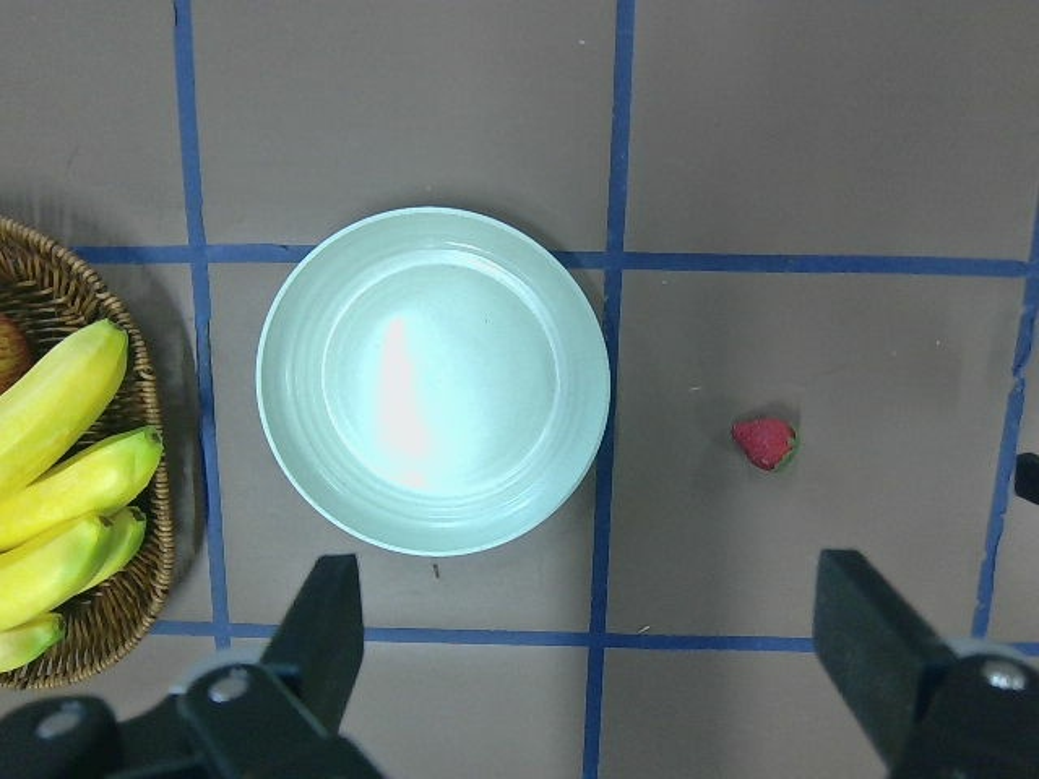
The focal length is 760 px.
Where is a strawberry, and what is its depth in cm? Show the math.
Location: (767, 438)
Opposite edges: (737, 443), (796, 443)
Apparent size = 796 - 737 = 59 px
Physical size ≈ 3.3 cm
Depth = focal length × physical size / apparent size = 760 × 3.3 / 59 = 42.5 cm
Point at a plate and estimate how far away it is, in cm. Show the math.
Location: (434, 369)
Opposite edges: (257, 382), (607, 382)
Apparent size = 607 - 257 = 350 px
Physical size ≈ 19.5 cm
Depth = focal length × physical size / apparent size = 760 × 19.5 / 350 = 42.3 cm
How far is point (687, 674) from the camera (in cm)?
48.0
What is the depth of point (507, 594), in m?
0.471
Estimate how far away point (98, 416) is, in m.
0.399
